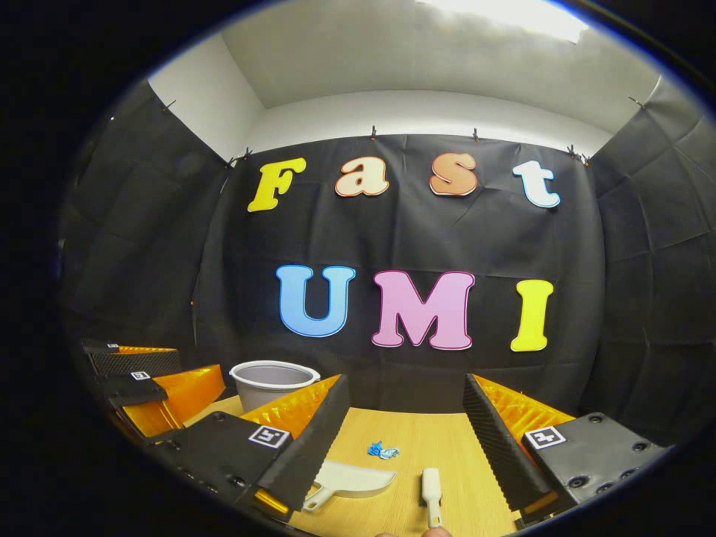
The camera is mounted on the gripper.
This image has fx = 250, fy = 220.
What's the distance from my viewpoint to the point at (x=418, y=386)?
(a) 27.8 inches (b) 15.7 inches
(a) 27.8 inches
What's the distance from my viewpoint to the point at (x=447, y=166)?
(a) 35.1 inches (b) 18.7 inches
(a) 35.1 inches
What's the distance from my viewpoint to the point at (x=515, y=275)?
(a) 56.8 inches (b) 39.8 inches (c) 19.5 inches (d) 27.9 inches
(d) 27.9 inches
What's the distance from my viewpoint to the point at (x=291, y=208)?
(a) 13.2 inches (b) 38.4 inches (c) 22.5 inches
(b) 38.4 inches
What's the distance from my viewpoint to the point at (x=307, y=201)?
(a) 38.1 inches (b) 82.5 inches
(a) 38.1 inches
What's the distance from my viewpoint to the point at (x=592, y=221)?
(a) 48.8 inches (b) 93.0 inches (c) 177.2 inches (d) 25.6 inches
(d) 25.6 inches
